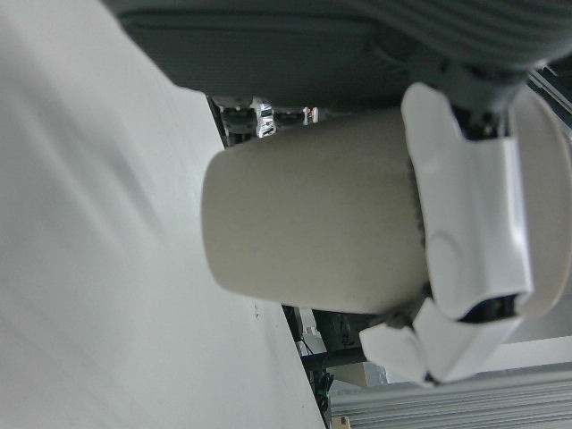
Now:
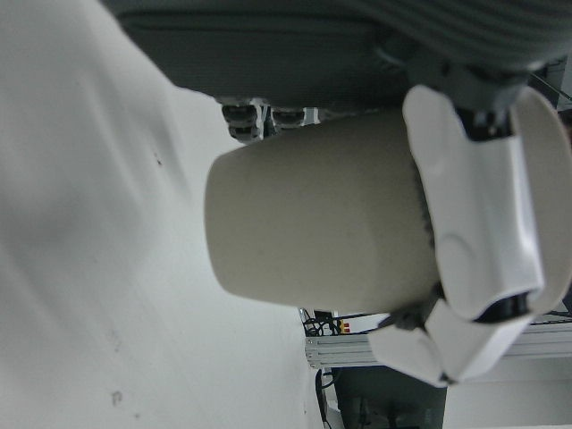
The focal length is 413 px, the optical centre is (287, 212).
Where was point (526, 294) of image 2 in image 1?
on the gripper
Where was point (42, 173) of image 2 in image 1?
out of view
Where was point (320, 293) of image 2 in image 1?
moved
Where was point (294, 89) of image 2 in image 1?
on the gripper
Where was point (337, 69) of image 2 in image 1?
on the gripper
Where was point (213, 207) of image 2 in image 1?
moved
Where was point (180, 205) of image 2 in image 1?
out of view
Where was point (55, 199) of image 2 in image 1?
out of view
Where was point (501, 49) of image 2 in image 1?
on the gripper
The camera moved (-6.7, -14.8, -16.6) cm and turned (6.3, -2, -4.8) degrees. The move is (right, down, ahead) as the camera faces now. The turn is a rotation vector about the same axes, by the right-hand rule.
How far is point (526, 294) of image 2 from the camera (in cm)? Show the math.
In image 1: it moves with the camera, so can't triangulate
Depth by eye ~ 7.8 cm
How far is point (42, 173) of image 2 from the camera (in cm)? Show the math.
In image 1: out of view, so can't triangulate
Depth by eye ~ 16.5 cm
